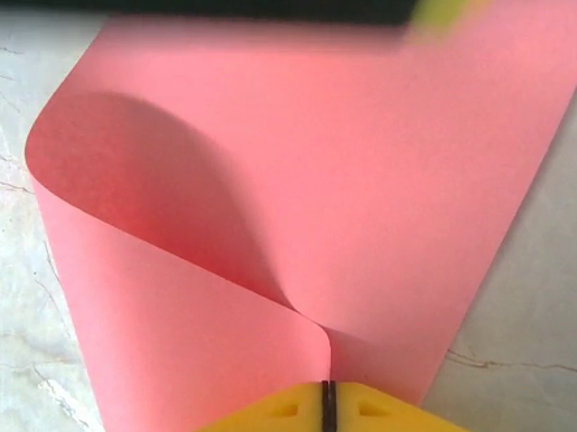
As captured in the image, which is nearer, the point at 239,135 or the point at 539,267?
the point at 539,267

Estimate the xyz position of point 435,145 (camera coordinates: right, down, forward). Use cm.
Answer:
(2.5, -1.2, 8.4)

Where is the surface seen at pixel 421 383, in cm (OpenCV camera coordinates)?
(2.3, 2.9, 8.6)

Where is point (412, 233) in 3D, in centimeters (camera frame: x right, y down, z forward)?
(2.1, 0.3, 8.6)

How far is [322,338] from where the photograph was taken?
0.093m

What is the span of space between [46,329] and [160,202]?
50 millimetres

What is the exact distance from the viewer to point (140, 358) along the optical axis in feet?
0.360

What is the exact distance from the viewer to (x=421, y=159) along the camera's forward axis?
0.085 meters

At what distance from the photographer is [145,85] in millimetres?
108

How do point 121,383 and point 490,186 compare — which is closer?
point 490,186

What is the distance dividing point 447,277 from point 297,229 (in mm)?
28

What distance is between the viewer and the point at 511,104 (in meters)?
0.079

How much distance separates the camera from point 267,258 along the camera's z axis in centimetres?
9.8

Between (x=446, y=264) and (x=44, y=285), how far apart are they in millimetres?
97

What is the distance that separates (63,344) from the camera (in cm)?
12.6

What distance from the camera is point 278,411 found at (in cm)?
7.9

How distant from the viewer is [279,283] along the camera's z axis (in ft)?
0.318

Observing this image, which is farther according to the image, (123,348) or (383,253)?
(123,348)

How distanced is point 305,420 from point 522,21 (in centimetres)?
7.0

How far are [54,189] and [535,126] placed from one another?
99mm

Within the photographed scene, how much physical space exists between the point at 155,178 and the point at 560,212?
0.076 meters
